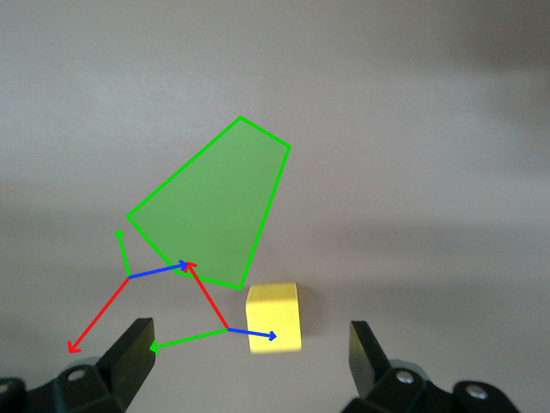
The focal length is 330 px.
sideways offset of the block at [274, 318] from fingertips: right: 0.4 inches
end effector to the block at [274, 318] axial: 5.3 inches
